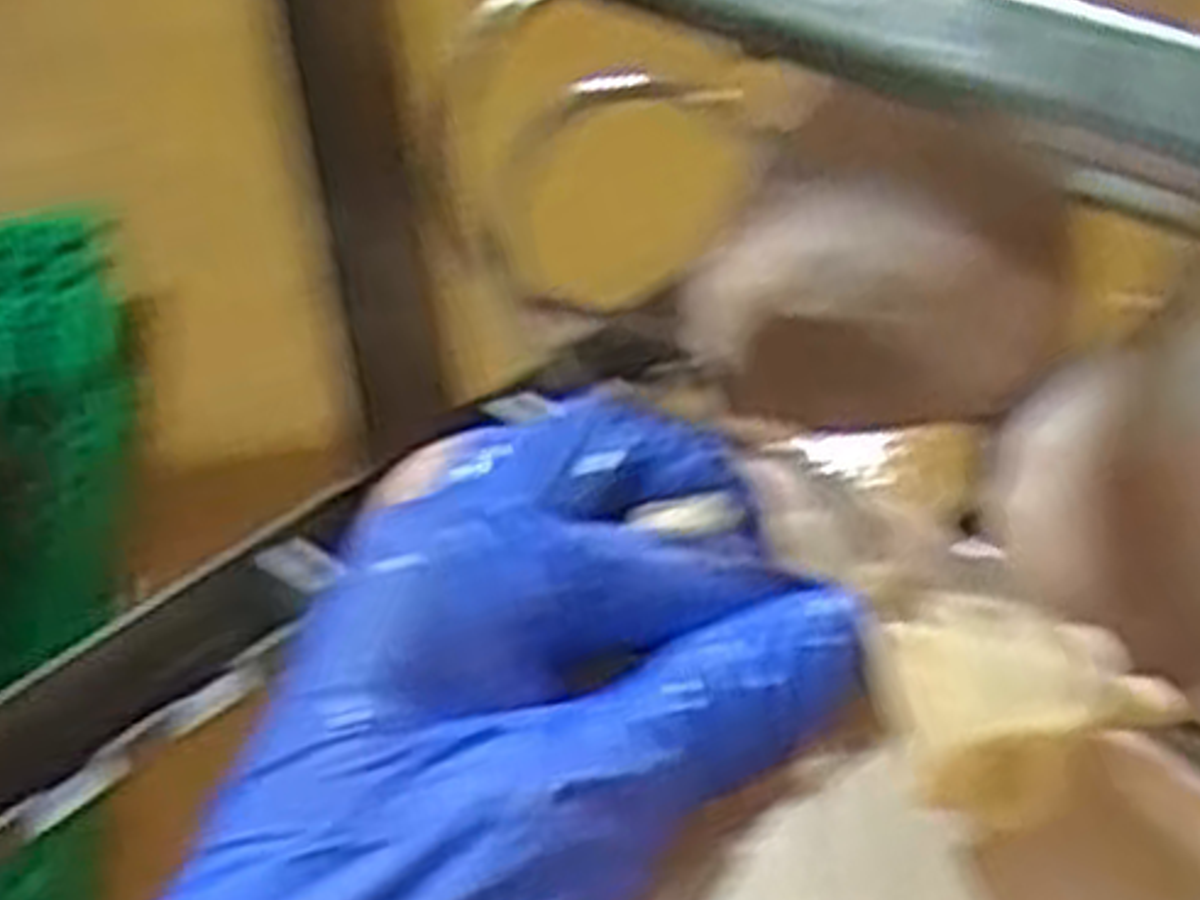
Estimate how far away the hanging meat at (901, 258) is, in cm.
62.0
